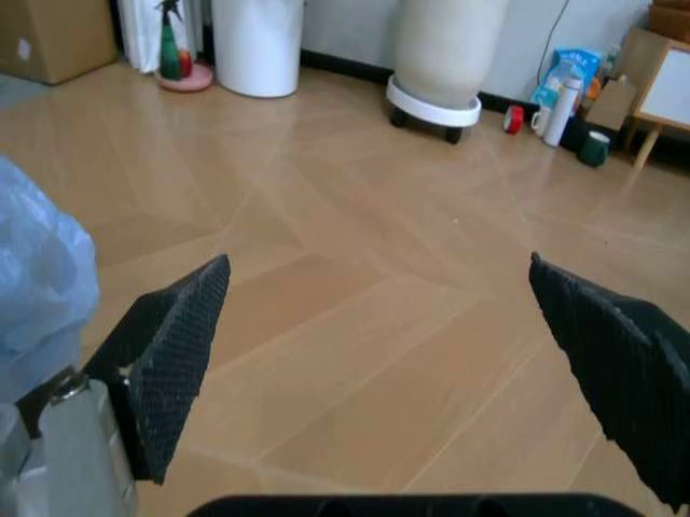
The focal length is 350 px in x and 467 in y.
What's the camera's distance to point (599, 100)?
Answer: About 1.46 metres.
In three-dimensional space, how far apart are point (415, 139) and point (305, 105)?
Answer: Estimated: 0.46 metres.
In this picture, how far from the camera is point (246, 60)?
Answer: Somewhere near 1.34 metres.
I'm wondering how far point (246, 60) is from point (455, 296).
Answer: Looks like 1.05 metres.
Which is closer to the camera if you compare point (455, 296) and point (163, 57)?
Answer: Point (455, 296), I think.
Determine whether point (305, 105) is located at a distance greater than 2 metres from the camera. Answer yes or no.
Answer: no
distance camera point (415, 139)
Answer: It's 1.37 metres away.
